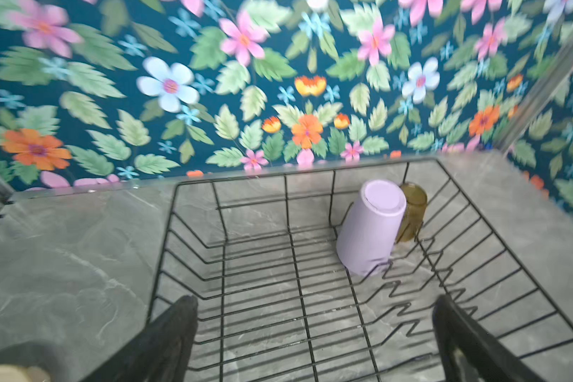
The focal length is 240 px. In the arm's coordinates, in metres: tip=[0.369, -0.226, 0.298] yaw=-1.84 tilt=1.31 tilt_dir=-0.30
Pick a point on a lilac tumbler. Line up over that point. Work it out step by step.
Lilac tumbler: pixel (371, 226)
Going straight down, the gripper lands: below the picture
Error right in the picture ≈ 0.090 m
Error up in the picture ≈ 0.148 m
Picture right, in the arm's axes = (cos(yaw), sin(yaw)) = (cos(-1.84), sin(-1.84)) = (-0.266, -0.964)
Picture up, in the arm's axes = (-sin(yaw), cos(yaw)) = (0.964, -0.266)
Move = error right × picture right + error up × picture up = 0.090 × (-0.266, -0.964) + 0.148 × (0.964, -0.266) = (0.119, -0.126) m
Goal = tip + move = (0.369, -0.226) + (0.119, -0.126) = (0.488, -0.352) m
Length of the move = √(0.119² + (-0.126)²) = 0.173 m
Already lined up (within 0.02 m)? 0.173 ≥ 0.02, so no
